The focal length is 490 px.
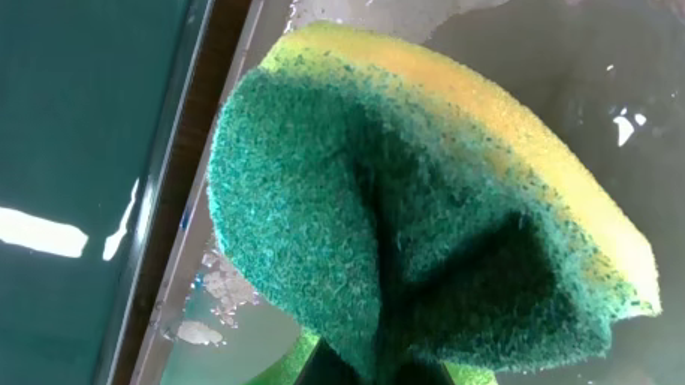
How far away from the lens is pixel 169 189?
0.18 meters

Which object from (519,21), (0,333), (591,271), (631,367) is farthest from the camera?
(631,367)

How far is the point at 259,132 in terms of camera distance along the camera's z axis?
7.4 cm

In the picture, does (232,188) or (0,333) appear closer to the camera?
(232,188)

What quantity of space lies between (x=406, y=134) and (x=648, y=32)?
175 mm

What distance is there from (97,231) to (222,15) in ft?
0.30

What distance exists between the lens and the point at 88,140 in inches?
6.75

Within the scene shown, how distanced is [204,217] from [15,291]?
7.5 cm

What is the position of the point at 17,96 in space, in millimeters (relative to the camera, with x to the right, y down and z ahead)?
(-105, -31, 162)

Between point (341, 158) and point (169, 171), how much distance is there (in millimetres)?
125

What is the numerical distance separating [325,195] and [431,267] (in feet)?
0.06

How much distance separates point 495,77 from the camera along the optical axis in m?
0.18

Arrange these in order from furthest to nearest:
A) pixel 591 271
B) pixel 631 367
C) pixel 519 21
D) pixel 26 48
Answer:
pixel 631 367 → pixel 519 21 → pixel 26 48 → pixel 591 271

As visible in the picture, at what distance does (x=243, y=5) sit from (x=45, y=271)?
124 millimetres

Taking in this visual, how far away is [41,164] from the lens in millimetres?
173

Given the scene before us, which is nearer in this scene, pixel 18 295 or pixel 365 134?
pixel 365 134

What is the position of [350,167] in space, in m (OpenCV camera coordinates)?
(0.001, -0.004, 0.074)

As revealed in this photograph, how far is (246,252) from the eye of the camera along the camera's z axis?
79 millimetres

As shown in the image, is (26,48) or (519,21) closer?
(26,48)

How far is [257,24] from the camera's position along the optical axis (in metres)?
0.16

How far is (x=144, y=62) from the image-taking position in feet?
0.54

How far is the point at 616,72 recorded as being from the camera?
0.633 ft

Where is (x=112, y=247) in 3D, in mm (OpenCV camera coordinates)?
(-86, 21, 191)
